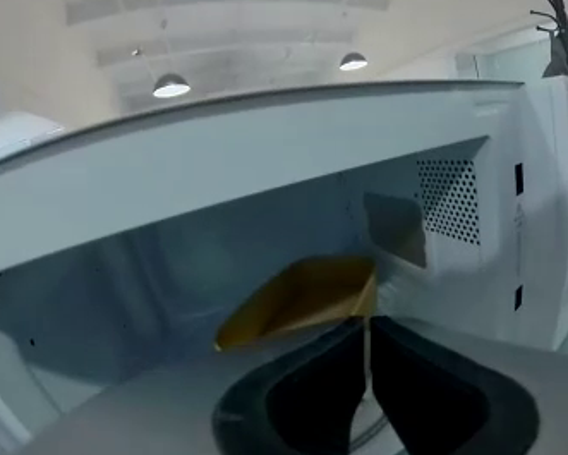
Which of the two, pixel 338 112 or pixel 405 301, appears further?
pixel 405 301

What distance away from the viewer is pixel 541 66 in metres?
2.256

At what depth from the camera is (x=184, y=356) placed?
0.286m

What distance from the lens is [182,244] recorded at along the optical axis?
1.165 feet

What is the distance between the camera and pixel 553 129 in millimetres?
97

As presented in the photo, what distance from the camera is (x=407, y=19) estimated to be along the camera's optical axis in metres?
3.521

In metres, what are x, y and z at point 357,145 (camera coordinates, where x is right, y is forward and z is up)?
(0.027, 0.093, 0.032)

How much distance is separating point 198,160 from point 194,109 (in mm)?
16

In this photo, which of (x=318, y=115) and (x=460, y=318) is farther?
(x=460, y=318)

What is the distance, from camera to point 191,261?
363 mm

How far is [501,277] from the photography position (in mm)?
141

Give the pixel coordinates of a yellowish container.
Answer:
[301, 296]

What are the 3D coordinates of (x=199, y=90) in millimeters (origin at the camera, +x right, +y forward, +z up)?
(-1955, 5282, 2870)

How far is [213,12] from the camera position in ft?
11.212

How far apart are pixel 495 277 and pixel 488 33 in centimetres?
471.6

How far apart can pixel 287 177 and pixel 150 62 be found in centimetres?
578.4

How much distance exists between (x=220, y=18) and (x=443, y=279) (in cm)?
498.8
